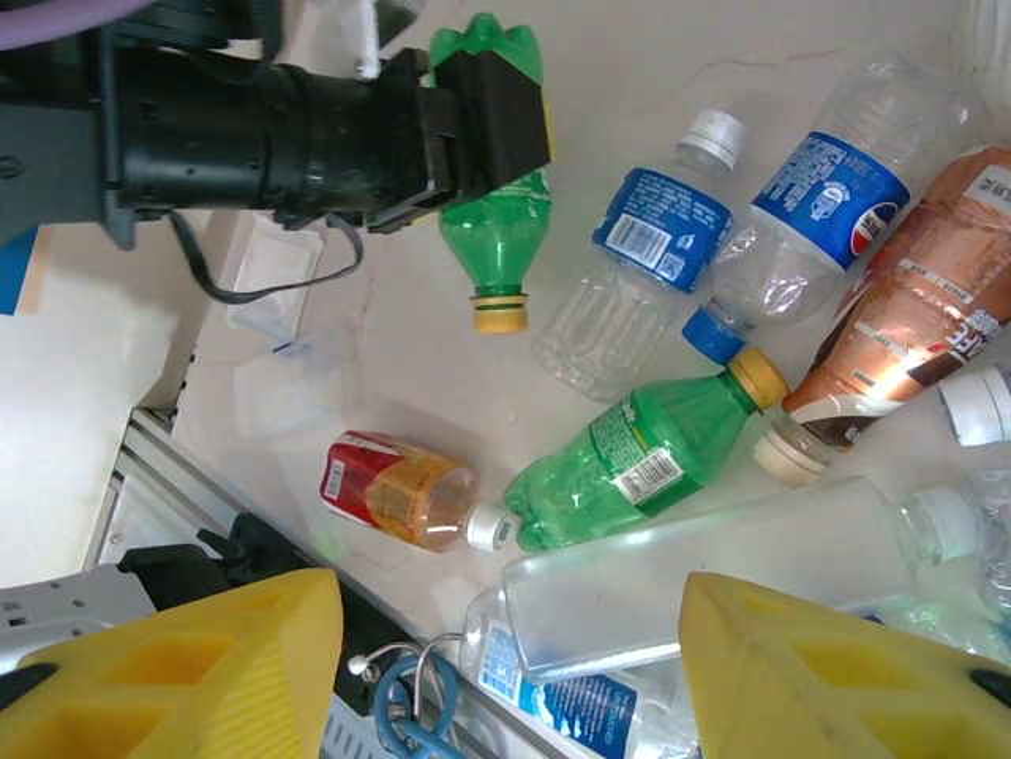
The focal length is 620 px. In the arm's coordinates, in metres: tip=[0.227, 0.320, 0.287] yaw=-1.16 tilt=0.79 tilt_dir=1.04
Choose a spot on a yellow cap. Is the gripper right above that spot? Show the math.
Yellow cap: at (752, 370)
Going straight down, the gripper lands at: (751, 517)
Gap right in the image ≈ 0.000 m
Gap up in the image ≈ 0.070 m
Image right, in the arm's axes = (cos(yaw), sin(yaw)) = (cos(-1.16), sin(-1.16)) = (0.399, -0.917)
Image up, in the arm's axes = (-sin(yaw), cos(yaw)) = (0.917, 0.399)
Move = gap right × image right + gap up × image up = 0.000 × (0.399, -0.917) + 0.070 × (0.917, 0.399) = (0.064, 0.028) m
New position = tip + move = (0.227, 0.320) + (0.064, 0.028) = (0.291, 0.348) m
Distance to move = √(0.064² + 0.028²) = 0.070 m
Lined up (within 0.02 m)? 0.070 ≥ 0.02, so no
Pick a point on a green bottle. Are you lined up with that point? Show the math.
Green bottle: at (657, 446)
Going straight down, the gripper lands at: (751, 517)
Gap right in the image ≈ -0.043 m
Gap up in the image ≈ 0.032 m
Image right, in the arm's axes = (cos(yaw), sin(yaw)) = (cos(-1.16), sin(-1.16)) = (0.399, -0.917)
Image up, in the arm's axes = (-sin(yaw), cos(yaw)) = (0.917, 0.399)
Move = gap right × image right + gap up × image up = -0.043 × (0.399, -0.917) + 0.032 × (0.917, 0.399) = (0.012, 0.052) m
New position = tip + move = (0.227, 0.320) + (0.012, 0.052) = (0.239, 0.372) m
Distance to move = √(0.012² + 0.052²) = 0.053 m
Lined up (within 0.02 m)? 0.053 ≥ 0.02, so no
